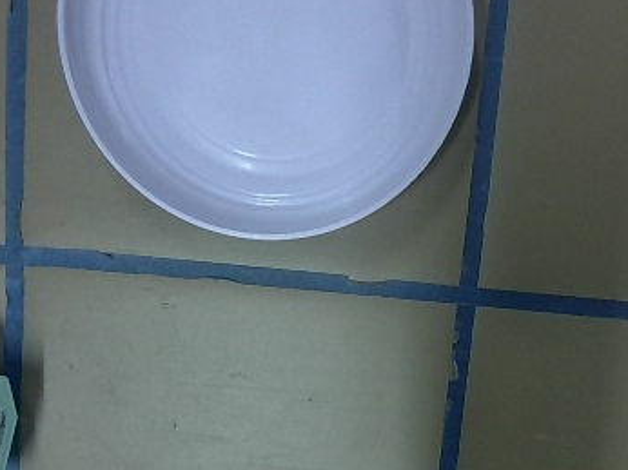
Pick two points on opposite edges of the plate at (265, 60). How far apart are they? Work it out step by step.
Physical span ≈ 19.6 cm
Opposite edges: (66, 73), (467, 73)
Apparent span = 467 − 66 = 401 px
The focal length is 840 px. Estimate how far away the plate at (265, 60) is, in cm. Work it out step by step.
Distance from the camera = focal length × physical span / apparent span = 840 × 19.6 / 401 = 41.1 cm
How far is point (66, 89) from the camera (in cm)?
43.5
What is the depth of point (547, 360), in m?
0.458
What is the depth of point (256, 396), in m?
0.461
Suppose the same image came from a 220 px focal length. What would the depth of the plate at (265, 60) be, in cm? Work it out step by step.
Distance from the camera = focal length × physical span / apparent span = 220 × 19.6 / 401 = 10.8 cm
